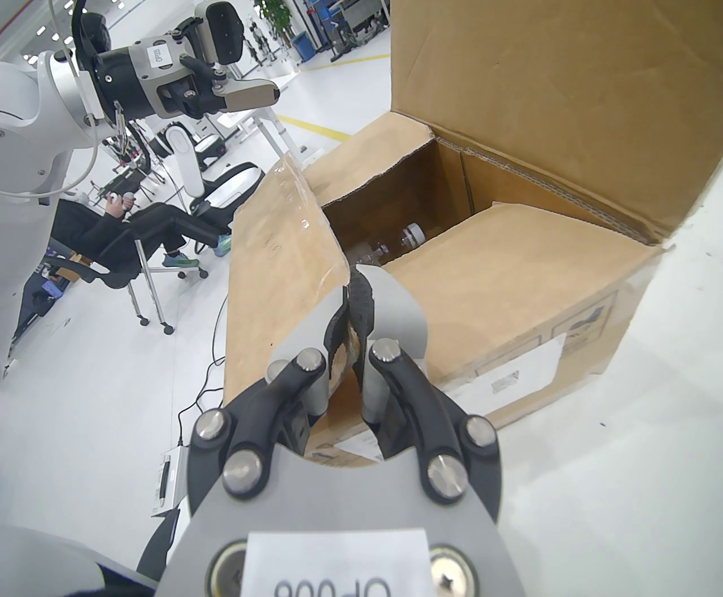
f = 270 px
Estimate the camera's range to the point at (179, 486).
Maybe 1.06 metres.
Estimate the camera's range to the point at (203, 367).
Maybe 1.47 metres.
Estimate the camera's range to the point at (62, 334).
Maybe 2.97 metres.
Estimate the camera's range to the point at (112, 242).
Maybe 1.61 metres.
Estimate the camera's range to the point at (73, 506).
Maybe 1.35 metres.
